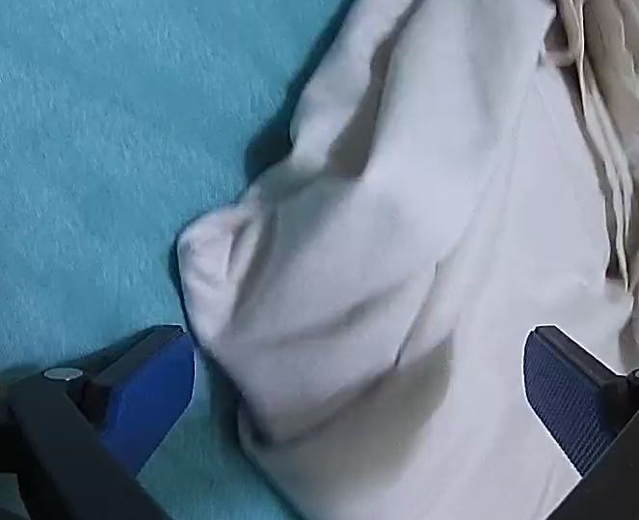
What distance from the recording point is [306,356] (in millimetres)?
164

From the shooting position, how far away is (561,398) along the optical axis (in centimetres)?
12.9

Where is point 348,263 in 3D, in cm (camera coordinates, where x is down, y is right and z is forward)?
(0.1, 0.6, 15.8)

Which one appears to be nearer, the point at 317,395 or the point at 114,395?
the point at 114,395

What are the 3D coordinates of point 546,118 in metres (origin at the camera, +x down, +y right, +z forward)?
(-0.049, 0.079, 0.239)

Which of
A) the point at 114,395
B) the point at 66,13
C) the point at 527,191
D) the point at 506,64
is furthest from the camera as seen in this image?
the point at 527,191

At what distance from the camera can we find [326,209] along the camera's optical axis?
156 mm

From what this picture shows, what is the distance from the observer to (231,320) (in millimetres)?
164

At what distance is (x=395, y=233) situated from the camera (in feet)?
0.523

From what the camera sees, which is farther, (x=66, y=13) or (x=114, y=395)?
(x=66, y=13)

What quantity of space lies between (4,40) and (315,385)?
0.102 meters

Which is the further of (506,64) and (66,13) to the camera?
(506,64)

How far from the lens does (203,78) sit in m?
0.173

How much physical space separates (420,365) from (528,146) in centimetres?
9.5

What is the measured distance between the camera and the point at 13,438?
3.64 inches

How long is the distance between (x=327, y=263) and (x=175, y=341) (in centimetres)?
3.9

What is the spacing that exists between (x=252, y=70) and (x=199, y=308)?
0.065 metres

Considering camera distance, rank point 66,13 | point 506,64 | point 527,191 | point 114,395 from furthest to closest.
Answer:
point 527,191
point 506,64
point 66,13
point 114,395

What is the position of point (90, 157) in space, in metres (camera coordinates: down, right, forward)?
(-0.021, -0.050, 0.149)

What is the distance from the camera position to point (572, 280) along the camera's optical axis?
0.831ft

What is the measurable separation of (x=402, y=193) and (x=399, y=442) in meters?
0.059

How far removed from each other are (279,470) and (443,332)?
0.169 feet

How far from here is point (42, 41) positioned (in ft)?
0.462
